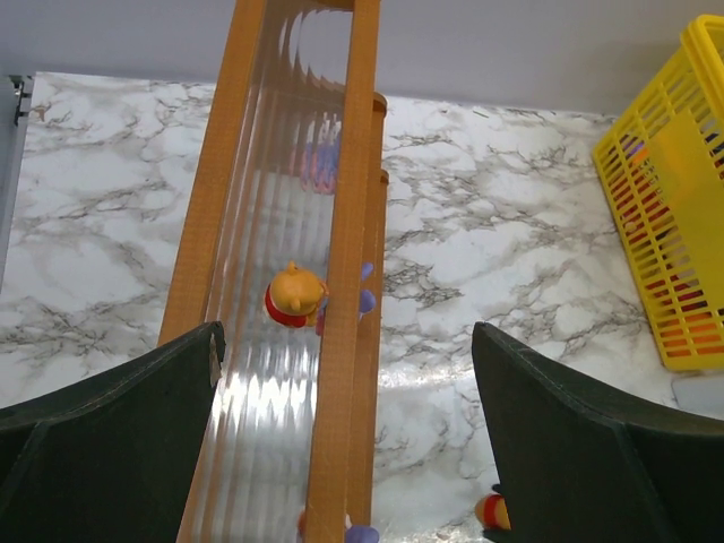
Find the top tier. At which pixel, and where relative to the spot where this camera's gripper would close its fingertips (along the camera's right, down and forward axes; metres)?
(339, 294), offset (-0.008, -0.008, 0.111)

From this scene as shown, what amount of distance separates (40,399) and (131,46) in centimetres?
62.6

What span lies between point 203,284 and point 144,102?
475mm

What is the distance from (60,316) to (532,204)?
65.3cm

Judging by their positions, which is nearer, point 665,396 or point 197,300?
point 197,300

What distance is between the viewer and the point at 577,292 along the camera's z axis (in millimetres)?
656

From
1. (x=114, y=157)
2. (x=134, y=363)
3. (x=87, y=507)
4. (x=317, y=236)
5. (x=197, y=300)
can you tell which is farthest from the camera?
(x=114, y=157)

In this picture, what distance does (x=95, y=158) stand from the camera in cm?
55.3

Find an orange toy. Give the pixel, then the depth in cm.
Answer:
(296, 300), 20.8 cm

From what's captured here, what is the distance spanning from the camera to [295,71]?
310 millimetres

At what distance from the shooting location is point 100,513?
82 mm

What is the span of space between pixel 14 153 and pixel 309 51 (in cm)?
45.0

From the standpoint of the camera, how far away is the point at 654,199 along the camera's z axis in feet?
2.065

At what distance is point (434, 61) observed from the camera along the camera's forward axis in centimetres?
64.7

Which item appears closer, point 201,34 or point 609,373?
point 201,34

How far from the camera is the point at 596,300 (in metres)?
0.660

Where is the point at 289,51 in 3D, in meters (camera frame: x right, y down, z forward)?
(-0.054, -0.161, 0.314)

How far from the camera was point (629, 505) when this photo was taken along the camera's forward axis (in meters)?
0.063

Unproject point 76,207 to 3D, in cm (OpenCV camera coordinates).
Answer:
(-34.8, -8.4, 52.8)
